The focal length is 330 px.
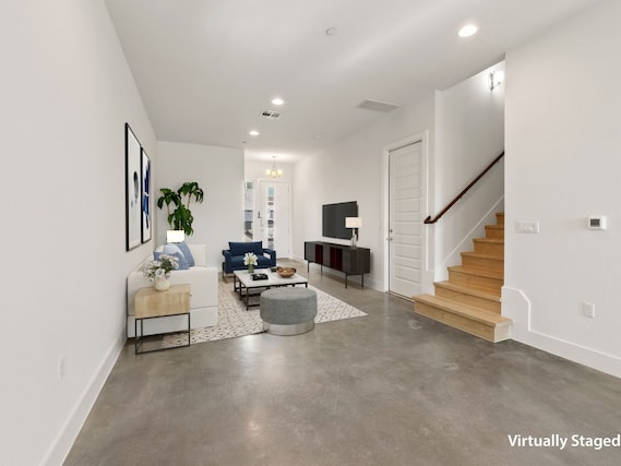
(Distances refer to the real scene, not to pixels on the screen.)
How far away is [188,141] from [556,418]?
7.30 m

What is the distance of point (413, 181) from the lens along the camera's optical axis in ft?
16.0

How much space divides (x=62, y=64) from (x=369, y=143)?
15.6ft

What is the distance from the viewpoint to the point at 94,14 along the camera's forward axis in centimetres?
242

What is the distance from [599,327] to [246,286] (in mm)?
3701

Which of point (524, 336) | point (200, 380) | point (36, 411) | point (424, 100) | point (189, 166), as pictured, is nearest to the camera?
point (36, 411)

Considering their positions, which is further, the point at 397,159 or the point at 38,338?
the point at 397,159

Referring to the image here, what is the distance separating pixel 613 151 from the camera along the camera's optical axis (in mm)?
2508

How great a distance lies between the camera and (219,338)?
343 centimetres

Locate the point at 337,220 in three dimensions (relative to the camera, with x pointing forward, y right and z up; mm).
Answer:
(6992, 599, 260)

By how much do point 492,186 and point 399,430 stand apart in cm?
414

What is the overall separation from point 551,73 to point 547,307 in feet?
7.19

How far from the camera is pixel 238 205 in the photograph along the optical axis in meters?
7.70

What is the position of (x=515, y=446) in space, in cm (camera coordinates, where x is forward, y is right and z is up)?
(173, 112, -117)

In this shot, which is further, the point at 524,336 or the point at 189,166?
the point at 189,166

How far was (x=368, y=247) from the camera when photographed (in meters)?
5.94

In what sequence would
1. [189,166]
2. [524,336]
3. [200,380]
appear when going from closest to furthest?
1. [200,380]
2. [524,336]
3. [189,166]

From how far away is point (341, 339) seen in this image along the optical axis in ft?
11.0

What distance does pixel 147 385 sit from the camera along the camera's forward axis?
2499mm

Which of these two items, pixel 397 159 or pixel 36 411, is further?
pixel 397 159

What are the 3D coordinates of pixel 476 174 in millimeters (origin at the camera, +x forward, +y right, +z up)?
(4694, 2449, 869)

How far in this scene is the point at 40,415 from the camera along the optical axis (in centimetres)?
153

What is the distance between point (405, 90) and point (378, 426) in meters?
3.97
